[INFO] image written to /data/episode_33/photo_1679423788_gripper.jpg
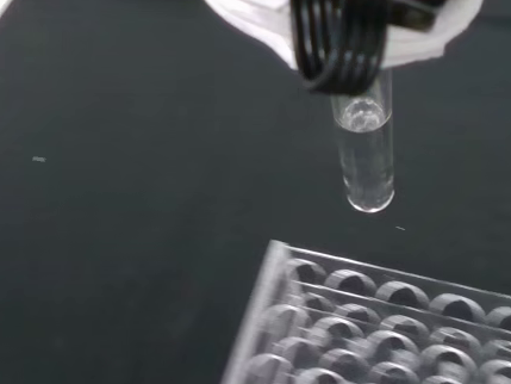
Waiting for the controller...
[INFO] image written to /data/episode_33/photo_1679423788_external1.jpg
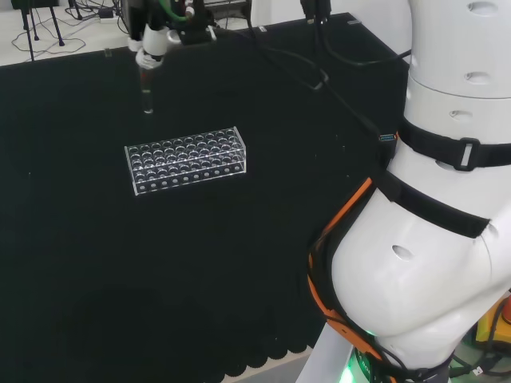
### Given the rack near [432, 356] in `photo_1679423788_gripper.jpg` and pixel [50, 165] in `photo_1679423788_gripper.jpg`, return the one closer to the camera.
The rack near [432, 356] in `photo_1679423788_gripper.jpg`

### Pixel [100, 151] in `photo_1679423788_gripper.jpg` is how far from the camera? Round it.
50 cm

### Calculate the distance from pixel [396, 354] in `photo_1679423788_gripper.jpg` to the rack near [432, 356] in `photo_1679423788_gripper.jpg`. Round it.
2 cm

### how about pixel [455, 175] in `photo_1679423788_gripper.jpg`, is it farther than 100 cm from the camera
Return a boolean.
False

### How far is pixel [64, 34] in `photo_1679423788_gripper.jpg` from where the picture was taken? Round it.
57 cm

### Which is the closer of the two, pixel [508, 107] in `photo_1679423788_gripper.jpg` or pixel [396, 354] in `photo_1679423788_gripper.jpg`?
Pixel [396, 354] in `photo_1679423788_gripper.jpg`

